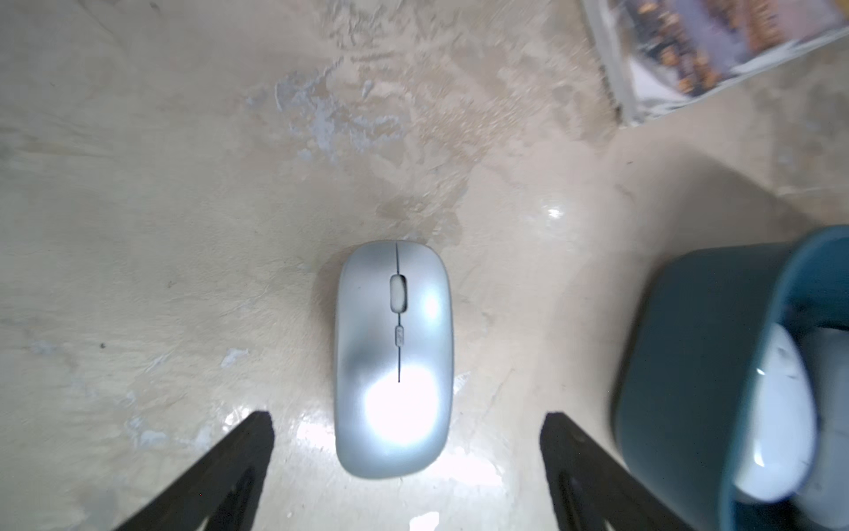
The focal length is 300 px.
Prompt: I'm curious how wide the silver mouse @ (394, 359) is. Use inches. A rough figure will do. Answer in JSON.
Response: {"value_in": 2}

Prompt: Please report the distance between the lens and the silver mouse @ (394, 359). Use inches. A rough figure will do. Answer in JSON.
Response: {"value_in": 5}

